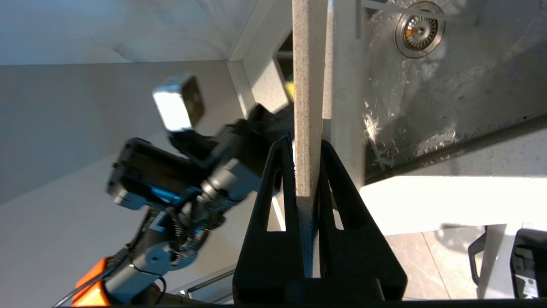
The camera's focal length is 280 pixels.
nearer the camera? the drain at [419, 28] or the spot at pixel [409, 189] spot at pixel [409, 189]
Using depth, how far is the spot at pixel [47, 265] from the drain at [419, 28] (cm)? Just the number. 92.8
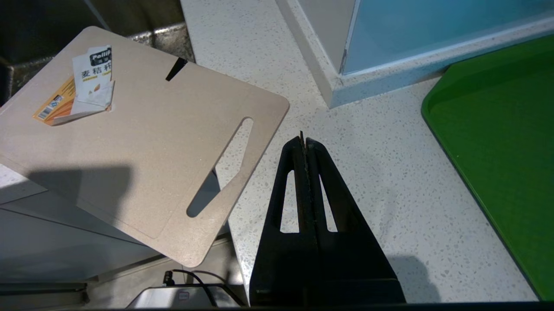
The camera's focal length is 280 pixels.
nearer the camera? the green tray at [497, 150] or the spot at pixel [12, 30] green tray at [497, 150]
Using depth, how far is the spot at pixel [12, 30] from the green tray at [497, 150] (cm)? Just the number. 98.9
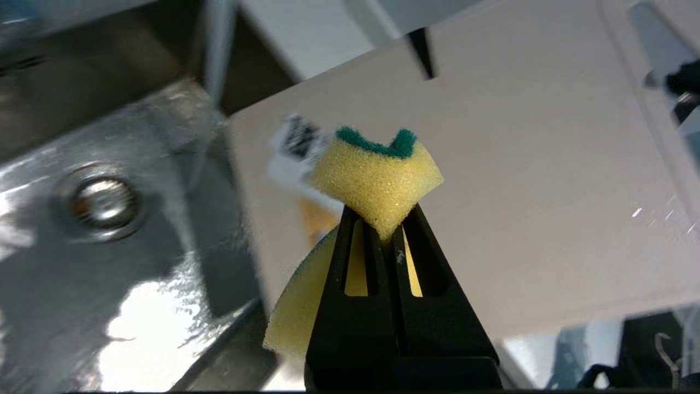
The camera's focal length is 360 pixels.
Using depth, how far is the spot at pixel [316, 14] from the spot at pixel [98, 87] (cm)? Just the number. 31.2
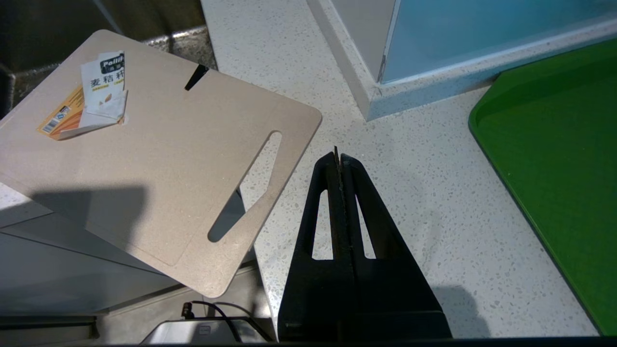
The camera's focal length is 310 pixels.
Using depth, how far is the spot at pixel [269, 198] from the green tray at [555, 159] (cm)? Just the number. 32.4
